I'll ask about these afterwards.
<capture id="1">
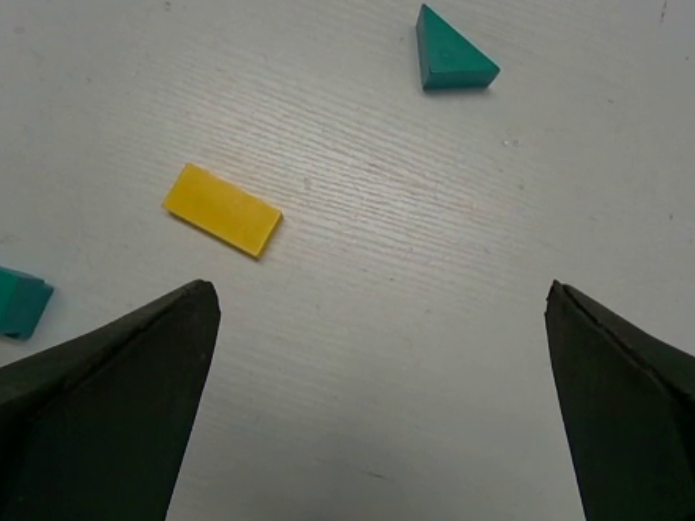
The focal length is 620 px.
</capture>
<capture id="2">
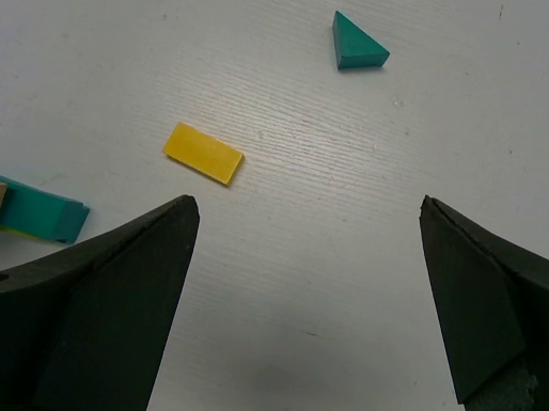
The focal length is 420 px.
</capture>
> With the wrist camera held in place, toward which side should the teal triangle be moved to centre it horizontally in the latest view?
left
